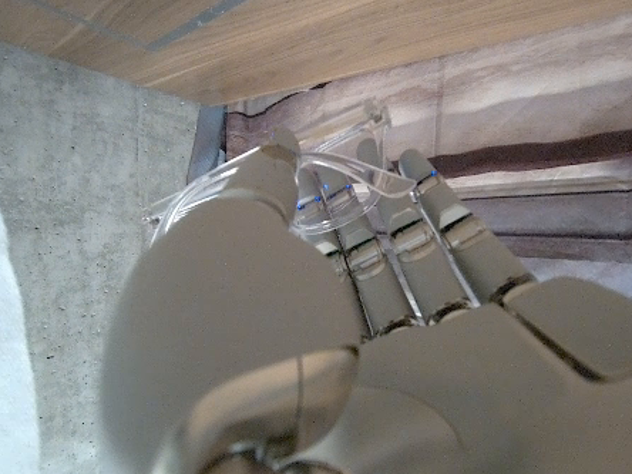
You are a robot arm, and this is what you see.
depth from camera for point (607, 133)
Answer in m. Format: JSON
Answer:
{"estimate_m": 0.350}
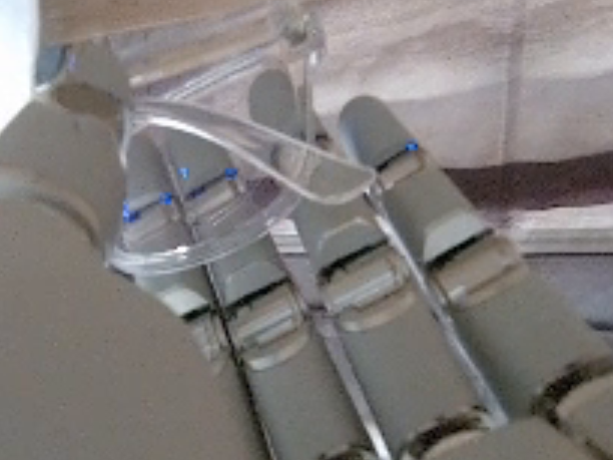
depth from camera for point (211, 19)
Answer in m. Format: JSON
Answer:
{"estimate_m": 0.755}
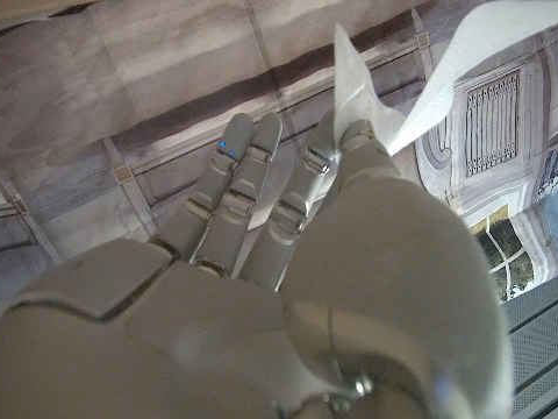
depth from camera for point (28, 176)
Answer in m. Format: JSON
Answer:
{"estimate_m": 0.408}
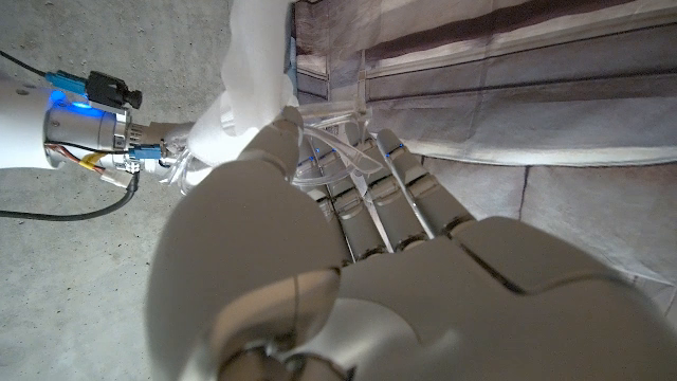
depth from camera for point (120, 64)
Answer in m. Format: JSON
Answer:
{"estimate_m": 0.573}
